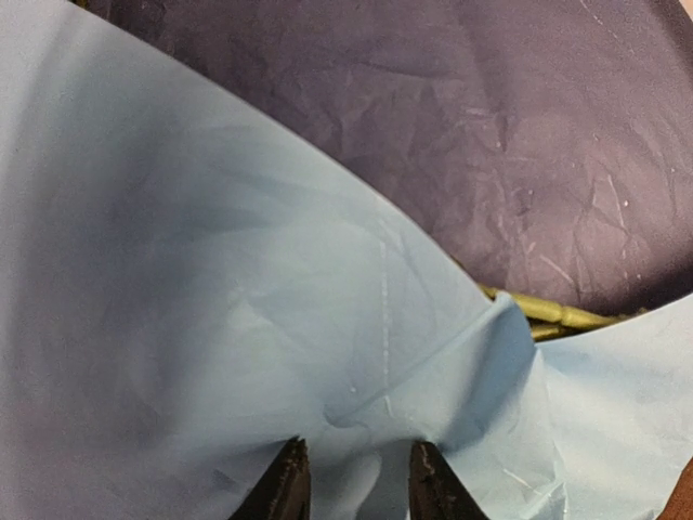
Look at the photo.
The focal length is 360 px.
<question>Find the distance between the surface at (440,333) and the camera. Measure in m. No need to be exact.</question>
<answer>Its depth is about 0.10 m.</answer>
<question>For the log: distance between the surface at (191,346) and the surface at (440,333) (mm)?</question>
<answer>My estimate is 72 mm.</answer>
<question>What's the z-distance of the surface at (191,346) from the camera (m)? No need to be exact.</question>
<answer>0.10 m, roughly.</answer>
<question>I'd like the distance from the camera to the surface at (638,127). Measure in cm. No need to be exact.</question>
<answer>It's 9 cm away.</answer>
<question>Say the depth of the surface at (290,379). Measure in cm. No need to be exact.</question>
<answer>10 cm, roughly.</answer>
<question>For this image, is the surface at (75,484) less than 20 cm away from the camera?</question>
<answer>yes</answer>
